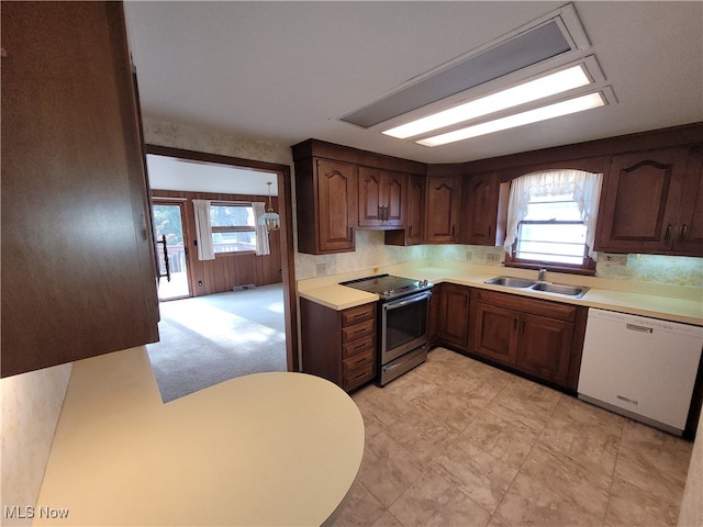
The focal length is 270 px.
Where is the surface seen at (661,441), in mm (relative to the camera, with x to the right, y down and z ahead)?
(2217, 1275, 1961)

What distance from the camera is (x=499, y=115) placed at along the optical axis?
1.76 meters

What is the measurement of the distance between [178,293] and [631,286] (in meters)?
7.29

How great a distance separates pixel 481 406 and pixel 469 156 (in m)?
2.45

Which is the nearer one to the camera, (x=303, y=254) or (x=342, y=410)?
(x=342, y=410)

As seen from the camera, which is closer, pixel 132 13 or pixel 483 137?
pixel 132 13

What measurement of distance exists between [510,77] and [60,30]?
157 cm

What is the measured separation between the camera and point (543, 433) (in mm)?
2053

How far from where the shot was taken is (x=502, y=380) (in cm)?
273

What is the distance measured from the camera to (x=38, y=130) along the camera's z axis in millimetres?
451

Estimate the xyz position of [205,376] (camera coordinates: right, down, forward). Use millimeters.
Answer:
(-1574, 1218, 2969)

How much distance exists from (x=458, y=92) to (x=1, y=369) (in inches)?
73.9

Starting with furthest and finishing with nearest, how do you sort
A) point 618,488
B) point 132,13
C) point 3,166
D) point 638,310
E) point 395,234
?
point 395,234 → point 638,310 → point 618,488 → point 132,13 → point 3,166

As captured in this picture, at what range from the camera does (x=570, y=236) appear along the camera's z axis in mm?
2848

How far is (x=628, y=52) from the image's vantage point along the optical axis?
3.71 ft

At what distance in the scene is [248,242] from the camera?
7.02m

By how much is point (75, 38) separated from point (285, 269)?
7.43ft

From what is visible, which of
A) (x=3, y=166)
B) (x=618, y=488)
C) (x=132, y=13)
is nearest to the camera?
(x=3, y=166)

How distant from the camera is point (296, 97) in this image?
151 centimetres

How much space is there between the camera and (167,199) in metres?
5.61

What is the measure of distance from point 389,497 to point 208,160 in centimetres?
257

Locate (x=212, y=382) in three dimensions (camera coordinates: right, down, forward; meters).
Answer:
(-1.44, 1.23, 2.84)

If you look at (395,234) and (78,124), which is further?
(395,234)
